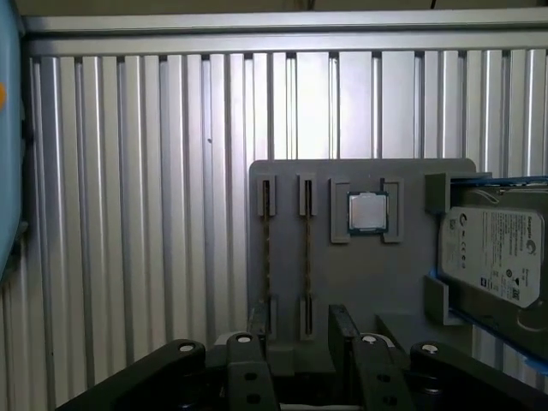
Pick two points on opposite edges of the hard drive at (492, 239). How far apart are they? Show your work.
Real size ≈ 10.6 cm
Endpoints: (492, 179), (492, 332)
Apparent size = 332 - 179 = 153 px
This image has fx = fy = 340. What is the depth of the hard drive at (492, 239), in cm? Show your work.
Depth = focal length · real size / apparent size = 340 · 10.6 / 153 = 23.6 cm
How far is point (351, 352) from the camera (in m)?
0.108
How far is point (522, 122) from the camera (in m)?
0.310
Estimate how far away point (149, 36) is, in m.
0.311
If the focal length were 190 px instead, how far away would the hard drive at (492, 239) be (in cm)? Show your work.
Depth = focal length · real size / apparent size = 190 · 10.6 / 153 = 13.2 cm
